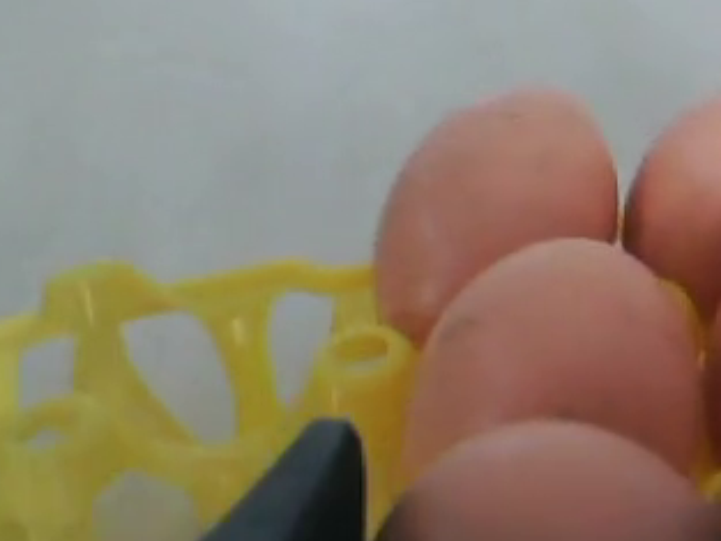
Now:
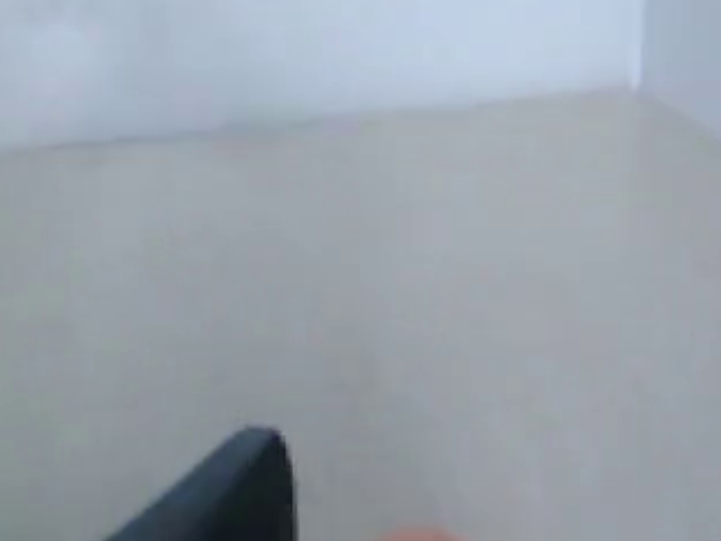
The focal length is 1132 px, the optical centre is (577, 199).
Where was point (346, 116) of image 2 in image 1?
out of view
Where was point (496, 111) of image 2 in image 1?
out of view
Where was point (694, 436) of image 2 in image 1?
out of view
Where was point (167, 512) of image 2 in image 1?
on the gripper
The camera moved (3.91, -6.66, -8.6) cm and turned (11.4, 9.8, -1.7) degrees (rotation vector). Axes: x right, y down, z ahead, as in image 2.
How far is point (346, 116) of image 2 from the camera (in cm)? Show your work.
In image 1: out of view, so can't triangulate
Estimated depth ≈ 83.9 cm
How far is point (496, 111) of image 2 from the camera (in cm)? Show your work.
In image 1: out of view, so can't triangulate
Estimated depth ≈ 89.5 cm
